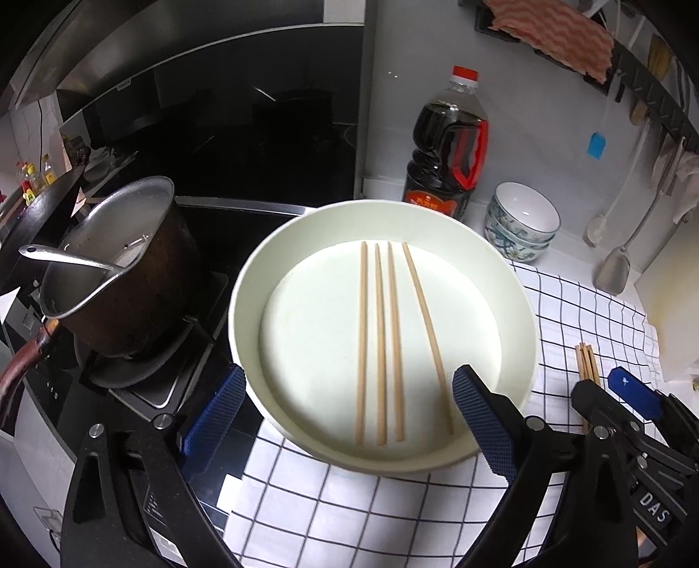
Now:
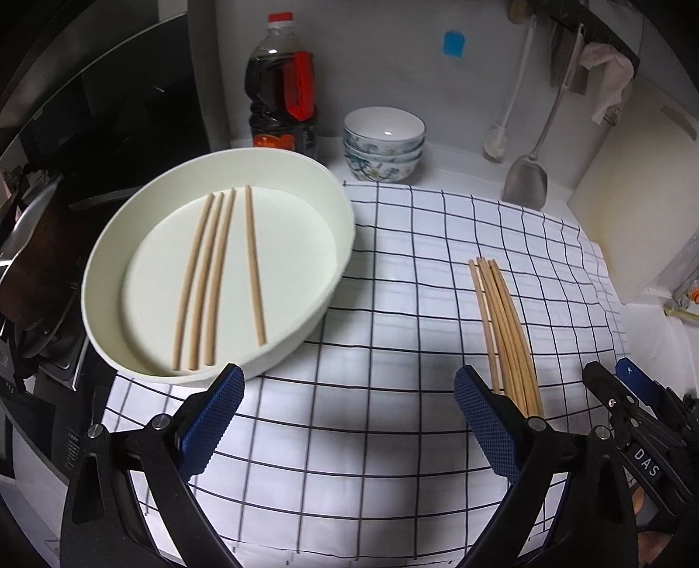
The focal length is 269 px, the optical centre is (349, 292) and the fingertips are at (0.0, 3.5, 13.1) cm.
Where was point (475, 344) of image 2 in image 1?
[575, 418]
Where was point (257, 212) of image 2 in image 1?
[420, 276]
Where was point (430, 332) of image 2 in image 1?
[551, 408]
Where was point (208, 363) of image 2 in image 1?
[399, 439]
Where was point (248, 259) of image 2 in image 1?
[426, 333]
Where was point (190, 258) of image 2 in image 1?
[360, 314]
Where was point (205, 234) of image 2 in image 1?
[370, 290]
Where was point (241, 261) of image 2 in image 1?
[418, 333]
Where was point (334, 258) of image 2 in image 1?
[498, 342]
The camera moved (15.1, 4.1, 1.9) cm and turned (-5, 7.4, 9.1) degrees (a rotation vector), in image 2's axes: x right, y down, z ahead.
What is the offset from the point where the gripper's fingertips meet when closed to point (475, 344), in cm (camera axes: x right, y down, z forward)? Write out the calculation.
In image 1: (575, 418)
Lens distortion: too large to triangulate
Depth ≈ 25.5 cm
Right of the camera ≈ 13.1 cm
Down from the camera ≈ 5.4 cm
From the fingertips = (right, down, depth) - fingertips = (13.1, 5.4, 25.5) - (0.0, 3.5, 13.1) = (13.1, 1.9, 12.4) cm
Would the fingertips close on that exact spot? no
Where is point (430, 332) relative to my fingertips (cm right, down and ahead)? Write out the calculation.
In image 1: (551, 408)
Lens distortion: too large to triangulate
Depth ≈ 26.0 cm
Right of the camera ≈ 8.1 cm
Down from the camera ≈ 4.0 cm
From the fingertips = (right, down, depth) - fingertips = (8.1, 4.0, 26.0) - (0.0, 3.5, 13.1) = (8.1, 0.5, 12.9) cm
Would the fingertips close on that exact spot? no
